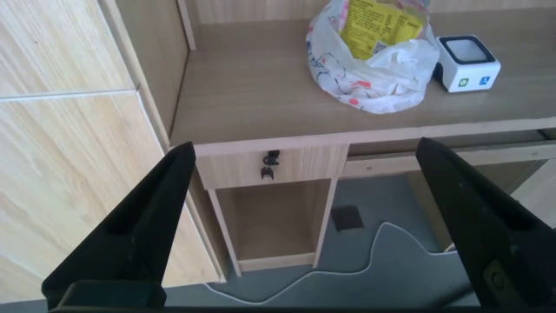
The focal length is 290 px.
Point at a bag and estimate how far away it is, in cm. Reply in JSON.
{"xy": [373, 78], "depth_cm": 48.3}
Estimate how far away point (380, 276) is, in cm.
102.8
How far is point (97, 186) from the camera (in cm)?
52.7
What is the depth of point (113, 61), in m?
0.361
